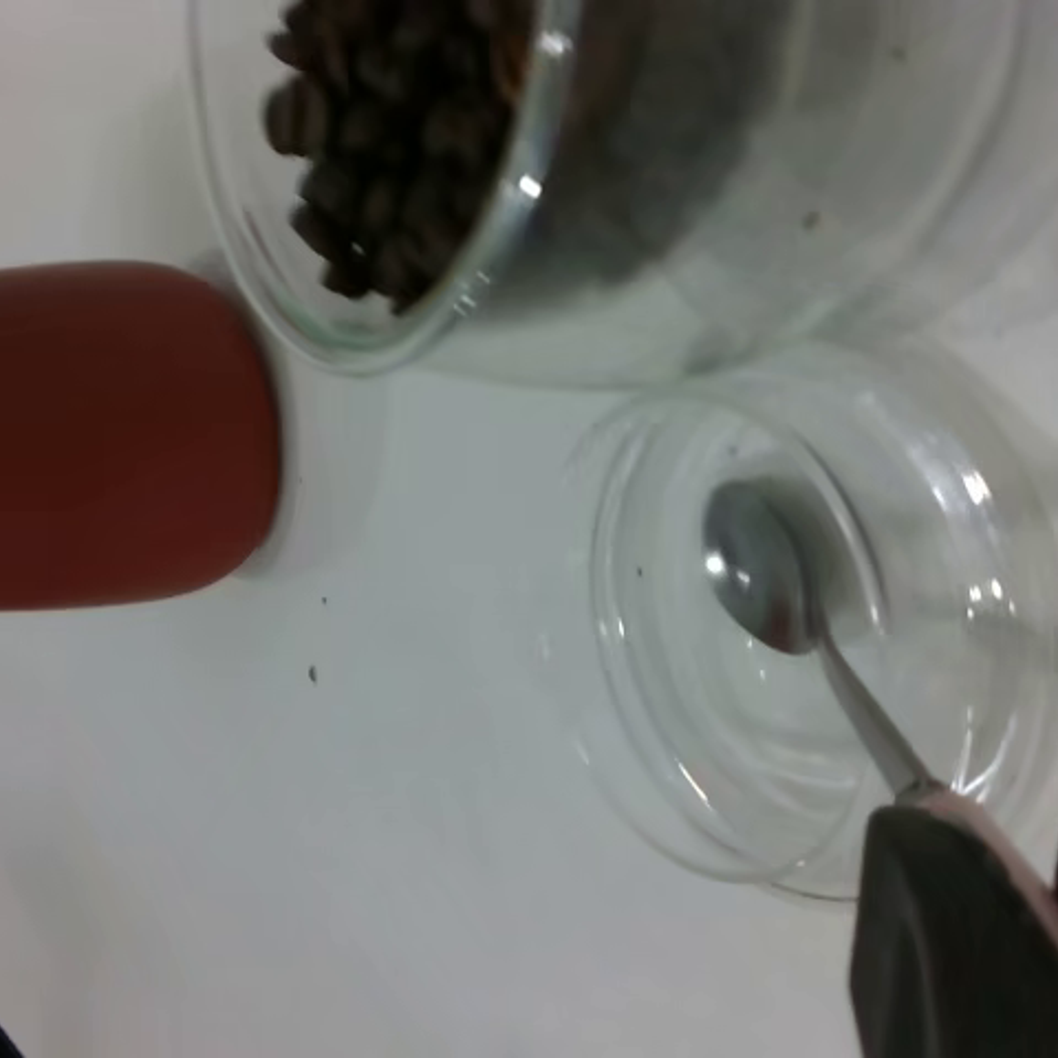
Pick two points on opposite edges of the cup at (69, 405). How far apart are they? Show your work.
True size ≈ 8.7 cm
Opposite edges: (58, 266), (86, 604)
Apparent size = sqrt((86 - 58)^2 + (604 - 266)^2) = 339 px
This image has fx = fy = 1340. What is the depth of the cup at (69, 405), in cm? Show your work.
Distance = focal length * true size / apparent size = 1340 * 8.7 / 339 = 34.4 cm
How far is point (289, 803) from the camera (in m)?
0.391
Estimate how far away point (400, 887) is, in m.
0.341
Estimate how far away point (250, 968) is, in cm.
43.6
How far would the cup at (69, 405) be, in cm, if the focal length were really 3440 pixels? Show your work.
Distance = focal length * true size / apparent size = 3440 * 8.7 / 339 = 88.3 cm
